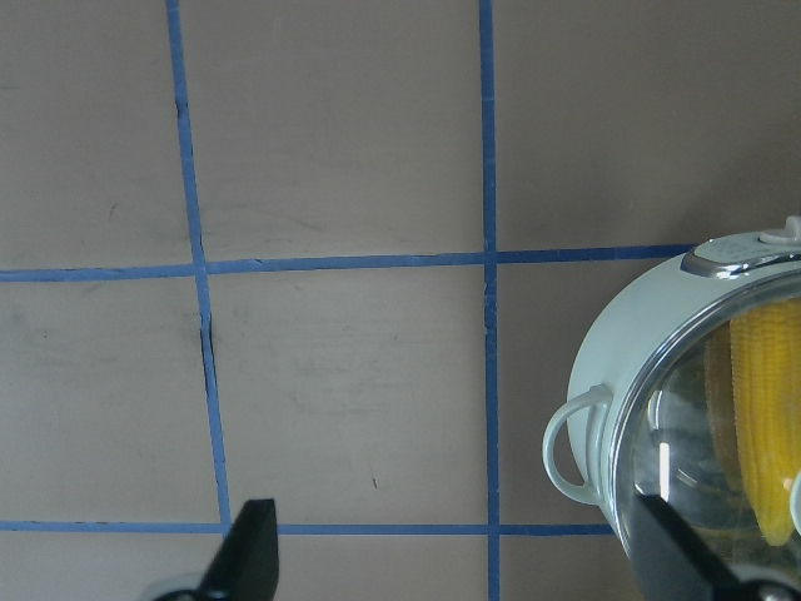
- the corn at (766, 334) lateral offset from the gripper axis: Right 22.0 cm
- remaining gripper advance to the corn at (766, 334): 21.2 cm
